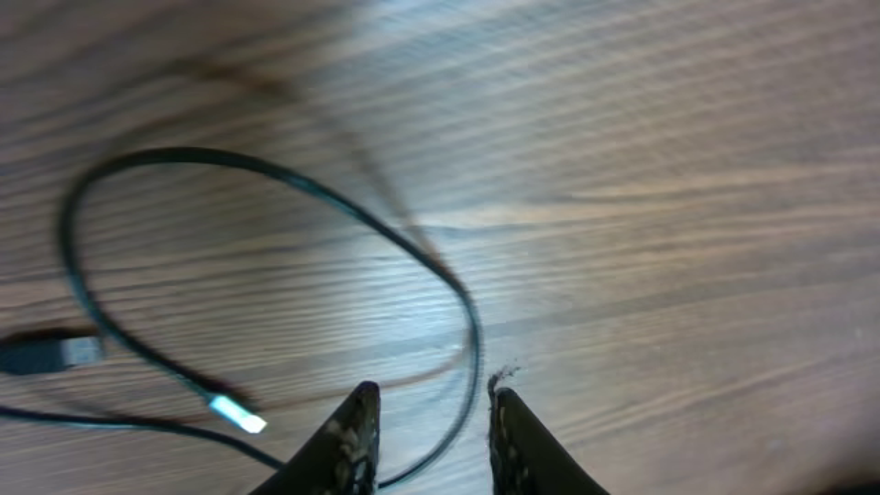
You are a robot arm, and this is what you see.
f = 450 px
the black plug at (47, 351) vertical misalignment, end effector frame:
down 0.05 metres
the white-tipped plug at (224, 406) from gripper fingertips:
0.18 metres
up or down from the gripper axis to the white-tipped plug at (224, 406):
down
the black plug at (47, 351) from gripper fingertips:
0.20 metres
